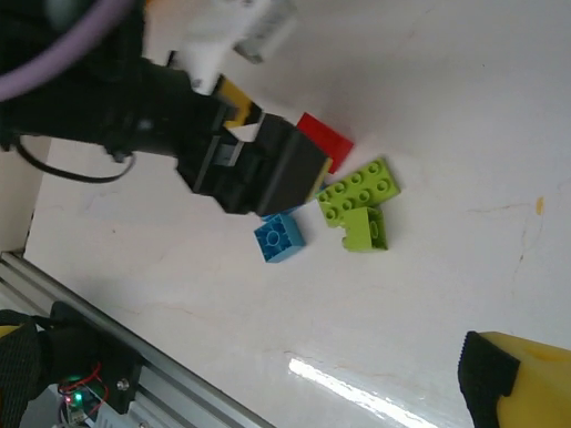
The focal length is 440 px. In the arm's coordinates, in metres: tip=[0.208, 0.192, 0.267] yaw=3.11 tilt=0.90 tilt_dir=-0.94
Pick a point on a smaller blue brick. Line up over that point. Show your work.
Smaller blue brick: pixel (279, 237)
Where the gripper would land: (478, 303)
Offset right in the picture ≈ -0.146 m
Offset up in the picture ≈ 0.050 m
Picture right, in the arm's axes = (cos(yaw), sin(yaw)) = (cos(3.11), sin(3.11)) = (-1.000, 0.032)
Picture up, in the arm's axes = (-sin(yaw), cos(yaw)) = (-0.032, -1.000)
Move = offset right * picture right + offset up * picture up = -0.146 * (-1.000, 0.032) + 0.050 * (-0.032, -1.000) = (0.144, -0.055) m
Target = tip + move = (0.208, 0.192) + (0.144, -0.055) = (0.352, 0.137) m
Length of the move = sqrt(0.144^2 + (-0.055)^2) = 0.154 m
Already lined up (within 0.02 m)? 0.154 >= 0.02, so no
